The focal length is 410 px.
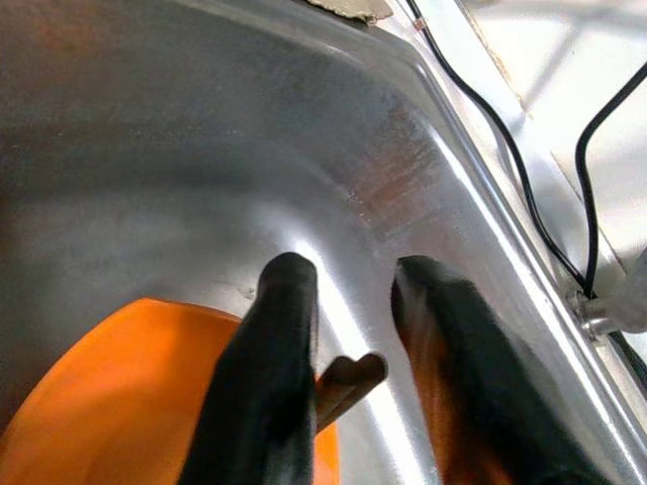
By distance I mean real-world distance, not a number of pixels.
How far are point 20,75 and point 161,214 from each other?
0.463 feet

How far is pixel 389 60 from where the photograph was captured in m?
0.283

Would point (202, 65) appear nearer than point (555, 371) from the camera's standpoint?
Yes

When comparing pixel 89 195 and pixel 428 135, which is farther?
pixel 428 135

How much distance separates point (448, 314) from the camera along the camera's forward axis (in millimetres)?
71

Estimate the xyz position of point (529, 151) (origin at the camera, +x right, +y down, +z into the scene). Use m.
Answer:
(0.182, -0.075, 0.350)

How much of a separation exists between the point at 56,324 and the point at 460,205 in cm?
26.9

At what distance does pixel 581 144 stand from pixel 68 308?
341mm

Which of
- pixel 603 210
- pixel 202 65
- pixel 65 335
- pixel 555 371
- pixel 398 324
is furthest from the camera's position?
pixel 603 210

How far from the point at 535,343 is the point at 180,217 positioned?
0.267m

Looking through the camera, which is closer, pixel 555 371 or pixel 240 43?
pixel 240 43

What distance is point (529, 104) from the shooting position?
0.354m

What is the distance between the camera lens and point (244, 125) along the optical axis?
0.260 m

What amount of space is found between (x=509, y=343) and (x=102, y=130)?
208 millimetres

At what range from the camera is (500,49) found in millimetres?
361

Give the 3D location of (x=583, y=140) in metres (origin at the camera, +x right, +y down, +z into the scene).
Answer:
(0.177, -0.065, 0.270)

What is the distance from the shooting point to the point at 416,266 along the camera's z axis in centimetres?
9.2

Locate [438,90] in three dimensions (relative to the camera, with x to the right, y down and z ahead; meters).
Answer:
(0.093, -0.115, 0.317)

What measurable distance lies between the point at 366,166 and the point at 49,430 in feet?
0.804

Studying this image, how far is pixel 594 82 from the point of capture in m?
0.322

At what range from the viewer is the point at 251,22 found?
19.0 cm

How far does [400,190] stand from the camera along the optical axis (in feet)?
1.024

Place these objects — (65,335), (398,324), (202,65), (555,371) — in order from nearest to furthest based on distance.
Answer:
(398,324) < (202,65) < (65,335) < (555,371)
